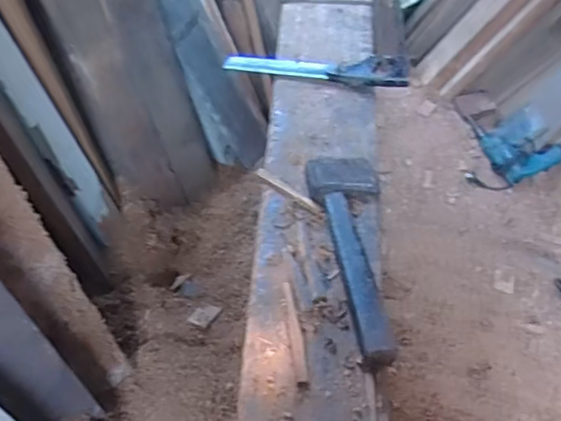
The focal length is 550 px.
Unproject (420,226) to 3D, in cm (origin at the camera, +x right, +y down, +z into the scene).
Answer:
(38.7, 4.5, 153.6)

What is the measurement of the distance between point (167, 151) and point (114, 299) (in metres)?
0.38

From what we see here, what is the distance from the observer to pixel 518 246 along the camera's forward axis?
58.99 inches

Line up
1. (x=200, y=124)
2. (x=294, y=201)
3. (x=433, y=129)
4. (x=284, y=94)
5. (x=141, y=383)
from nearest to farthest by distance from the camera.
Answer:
(x=294, y=201) → (x=284, y=94) → (x=141, y=383) → (x=200, y=124) → (x=433, y=129)

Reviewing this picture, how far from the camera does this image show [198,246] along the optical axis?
54.73 inches

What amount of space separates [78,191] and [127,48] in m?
0.33

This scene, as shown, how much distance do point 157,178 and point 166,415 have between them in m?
0.56

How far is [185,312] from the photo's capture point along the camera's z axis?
1255 millimetres

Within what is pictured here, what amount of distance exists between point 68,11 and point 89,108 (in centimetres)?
20.2

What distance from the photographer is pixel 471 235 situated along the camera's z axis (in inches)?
60.19

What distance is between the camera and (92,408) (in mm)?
985

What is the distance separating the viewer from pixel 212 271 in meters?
1.38

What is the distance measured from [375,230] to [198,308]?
0.58 metres

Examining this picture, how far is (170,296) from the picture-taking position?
1304 mm

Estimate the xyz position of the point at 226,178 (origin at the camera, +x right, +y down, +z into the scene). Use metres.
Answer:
(-0.150, -0.088, 1.548)

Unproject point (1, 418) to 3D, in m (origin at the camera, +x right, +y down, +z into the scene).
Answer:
(-0.400, 0.298, 0.796)

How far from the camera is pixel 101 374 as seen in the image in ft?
3.53

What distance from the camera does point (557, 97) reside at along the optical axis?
63.16 inches

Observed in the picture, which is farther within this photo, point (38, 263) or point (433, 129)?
point (433, 129)

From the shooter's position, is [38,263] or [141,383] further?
[141,383]

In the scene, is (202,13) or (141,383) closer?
(141,383)

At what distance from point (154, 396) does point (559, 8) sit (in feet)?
4.79

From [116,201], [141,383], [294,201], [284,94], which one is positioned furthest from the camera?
[116,201]
